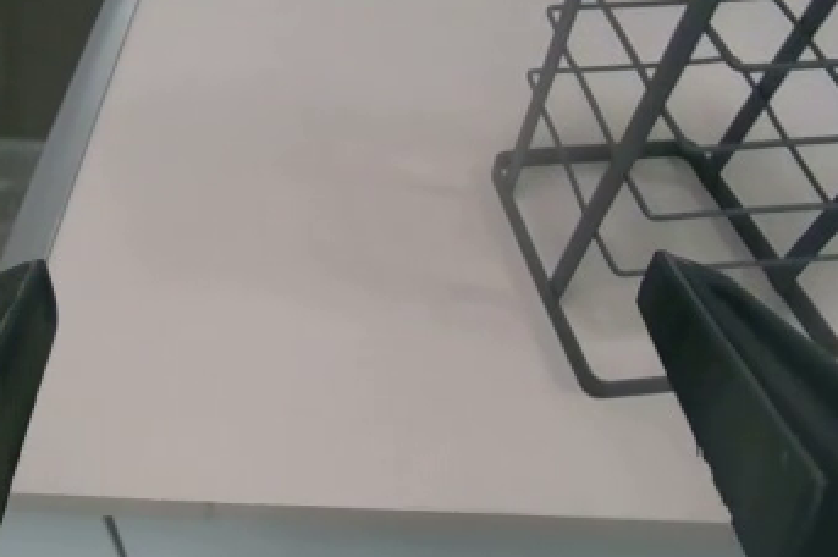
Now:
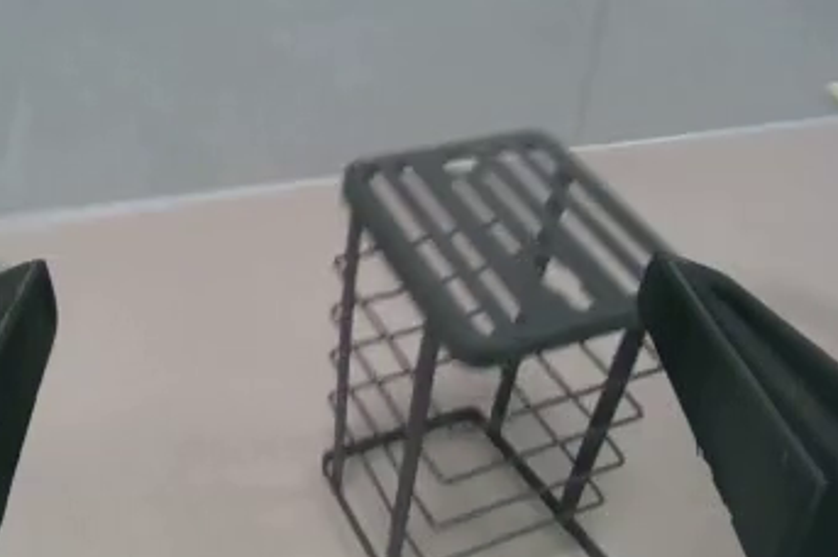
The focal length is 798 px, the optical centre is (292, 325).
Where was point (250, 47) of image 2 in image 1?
out of view
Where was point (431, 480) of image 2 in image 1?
[630, 211]
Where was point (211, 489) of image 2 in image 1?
[360, 167]
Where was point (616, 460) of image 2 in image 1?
out of view
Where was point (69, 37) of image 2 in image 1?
out of view
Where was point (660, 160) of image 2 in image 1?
out of view
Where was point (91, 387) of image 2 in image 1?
[243, 45]
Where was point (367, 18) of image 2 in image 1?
out of view
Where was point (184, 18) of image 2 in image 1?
out of view
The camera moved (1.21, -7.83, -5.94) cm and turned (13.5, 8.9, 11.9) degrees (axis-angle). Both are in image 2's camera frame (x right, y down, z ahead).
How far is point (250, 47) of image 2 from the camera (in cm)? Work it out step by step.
Match in image 1: out of view, so can't triangulate
Depth ≈ 69.7 cm
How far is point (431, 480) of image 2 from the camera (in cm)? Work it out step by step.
Match in image 1: (630, 211)
Lens distortion: small
Without the rotation = (630, 211) rotated by (-13.5, -8.9, -11.9) degrees = (479, 349)
Disparity in y = 349 − 480 = -131 px
Pixels from centre = 349 − 325 = 24 px
Depth = (focal length × move down − pixels from centre × move ahead) ÷ disparity = (798 × (-7.83) − 24 × (-5.94)) ÷ (-131) = (-6248.34 − (-142.56)) ÷ (-131) = -6105.78 ÷ (-131) = 46.6 cm
